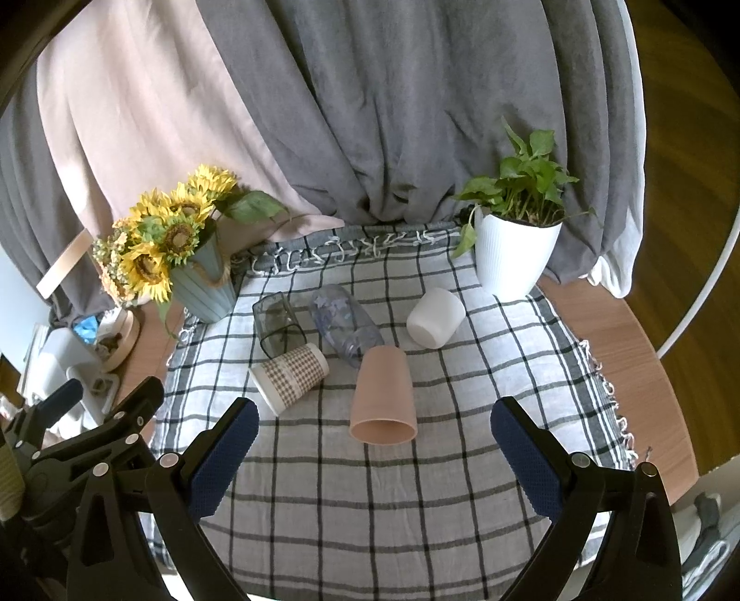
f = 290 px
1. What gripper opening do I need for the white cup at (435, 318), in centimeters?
6.4 centimeters
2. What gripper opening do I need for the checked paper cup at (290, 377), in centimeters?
5.8 centimeters
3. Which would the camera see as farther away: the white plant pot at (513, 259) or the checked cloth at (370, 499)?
the white plant pot
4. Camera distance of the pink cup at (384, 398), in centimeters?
29.1 centimeters
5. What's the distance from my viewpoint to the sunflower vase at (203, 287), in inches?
16.9 inches
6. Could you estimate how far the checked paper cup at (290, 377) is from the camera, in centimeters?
33.3 centimeters
